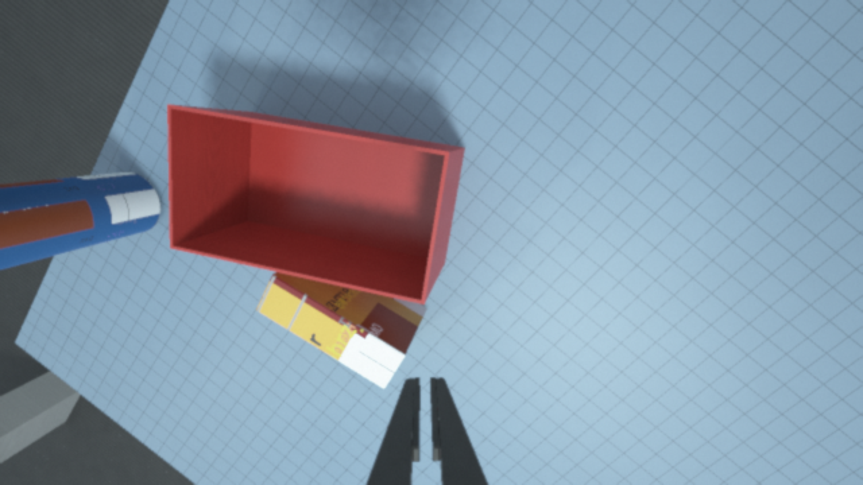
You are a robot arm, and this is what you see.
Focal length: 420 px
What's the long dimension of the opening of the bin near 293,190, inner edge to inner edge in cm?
16.8 cm

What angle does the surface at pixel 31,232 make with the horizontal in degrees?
90 deg

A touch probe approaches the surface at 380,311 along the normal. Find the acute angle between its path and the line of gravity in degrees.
90 deg

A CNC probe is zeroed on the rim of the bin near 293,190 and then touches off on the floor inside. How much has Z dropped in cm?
8.3 cm

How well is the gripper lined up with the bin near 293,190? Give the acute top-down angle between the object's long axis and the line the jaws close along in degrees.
10 deg

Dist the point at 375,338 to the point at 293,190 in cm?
14.6 cm

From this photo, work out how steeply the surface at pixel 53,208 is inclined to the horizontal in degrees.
90 deg

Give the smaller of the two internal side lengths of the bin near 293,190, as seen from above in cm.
8.7 cm

